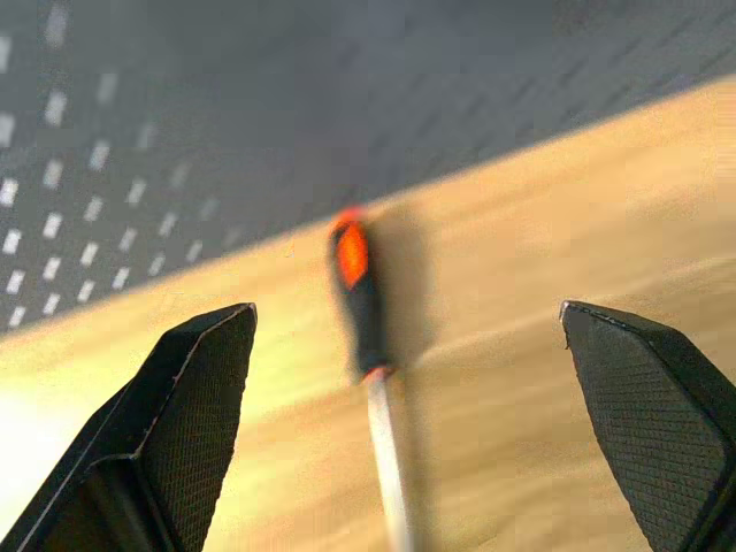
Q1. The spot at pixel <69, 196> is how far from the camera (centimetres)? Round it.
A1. about 24 centimetres

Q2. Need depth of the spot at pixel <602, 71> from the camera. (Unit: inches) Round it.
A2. about 9 inches

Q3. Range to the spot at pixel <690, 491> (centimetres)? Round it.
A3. about 6 centimetres

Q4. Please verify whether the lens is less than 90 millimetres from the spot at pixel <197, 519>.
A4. yes

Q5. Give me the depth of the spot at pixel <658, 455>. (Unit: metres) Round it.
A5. about 0.07 metres

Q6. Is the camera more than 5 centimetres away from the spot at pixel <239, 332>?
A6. yes

